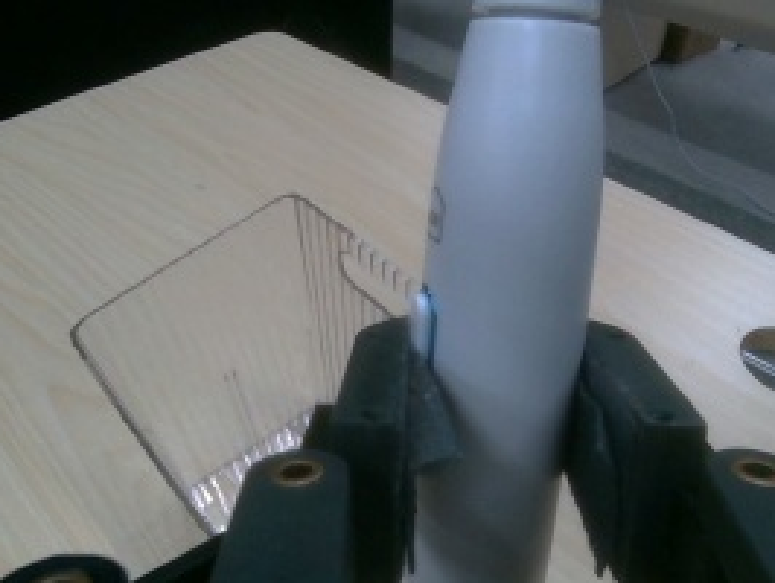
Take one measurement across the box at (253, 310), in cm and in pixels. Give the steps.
True span ≈ 10.9 cm
Edges: (139, 438), (333, 221)
Span in the image = √((333 − 139)² + (438 − 221)²) = 291 px
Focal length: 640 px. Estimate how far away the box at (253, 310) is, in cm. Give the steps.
Depth = focal length × true span / span in the image = 640 × 10.9 / 291 = 24.0 cm
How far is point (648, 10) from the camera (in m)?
1.47
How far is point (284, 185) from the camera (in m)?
0.43
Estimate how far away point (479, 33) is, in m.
0.08
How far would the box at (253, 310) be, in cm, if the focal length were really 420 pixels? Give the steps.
Depth = focal length × true span / span in the image = 420 × 10.9 / 291 = 15.7 cm
